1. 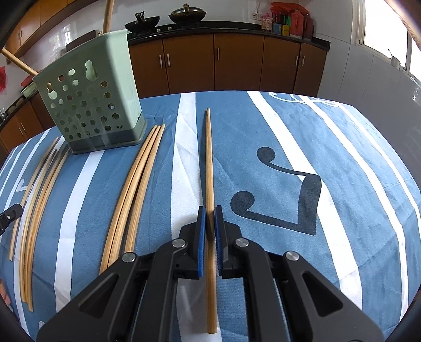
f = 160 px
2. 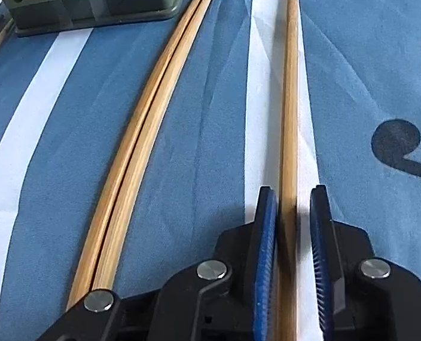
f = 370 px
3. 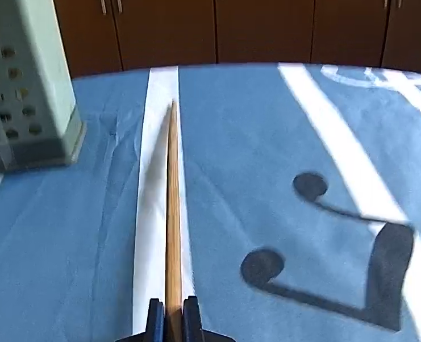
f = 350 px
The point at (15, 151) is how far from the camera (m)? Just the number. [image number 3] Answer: 0.216
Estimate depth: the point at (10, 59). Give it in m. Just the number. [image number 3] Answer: 0.173
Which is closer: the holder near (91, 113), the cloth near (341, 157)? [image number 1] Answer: holder
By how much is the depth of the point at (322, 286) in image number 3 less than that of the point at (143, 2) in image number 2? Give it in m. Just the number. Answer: 0.048
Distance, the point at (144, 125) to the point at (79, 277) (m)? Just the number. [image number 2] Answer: 0.070
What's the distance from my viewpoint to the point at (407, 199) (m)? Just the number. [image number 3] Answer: 0.201
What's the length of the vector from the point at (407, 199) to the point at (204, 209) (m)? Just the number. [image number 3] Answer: 0.132
